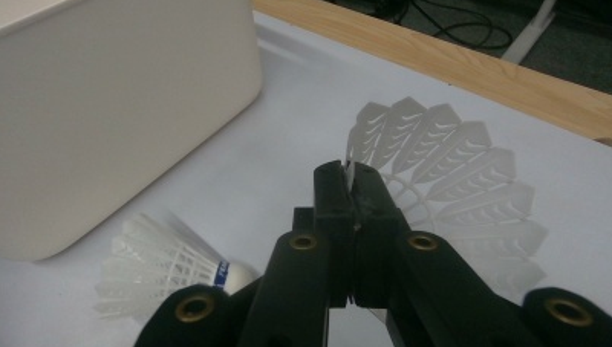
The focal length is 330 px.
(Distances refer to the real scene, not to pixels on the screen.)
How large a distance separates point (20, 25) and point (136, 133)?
0.291 ft

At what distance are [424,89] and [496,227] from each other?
0.642ft

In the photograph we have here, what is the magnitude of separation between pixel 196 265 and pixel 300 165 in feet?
0.378

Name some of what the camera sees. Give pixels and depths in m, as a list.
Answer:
- bin (101,104): 0.196 m

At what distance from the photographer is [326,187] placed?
0.315 feet

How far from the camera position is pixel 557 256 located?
0.217 m

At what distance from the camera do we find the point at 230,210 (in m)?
0.253

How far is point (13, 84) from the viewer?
0.157 m

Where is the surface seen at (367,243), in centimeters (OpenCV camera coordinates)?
(1.5, 1.7, 7.9)

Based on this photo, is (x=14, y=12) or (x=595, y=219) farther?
(x=595, y=219)

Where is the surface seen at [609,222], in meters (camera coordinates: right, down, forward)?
(0.212, 0.034, 0.228)

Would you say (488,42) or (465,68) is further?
(488,42)

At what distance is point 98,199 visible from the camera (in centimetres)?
23.2

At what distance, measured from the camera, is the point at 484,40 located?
1.366m

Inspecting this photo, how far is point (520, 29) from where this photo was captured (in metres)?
1.387

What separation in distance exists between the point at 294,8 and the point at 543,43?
133.6 cm

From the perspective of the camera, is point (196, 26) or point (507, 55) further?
point (507, 55)

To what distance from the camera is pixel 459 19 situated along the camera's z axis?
4.808ft
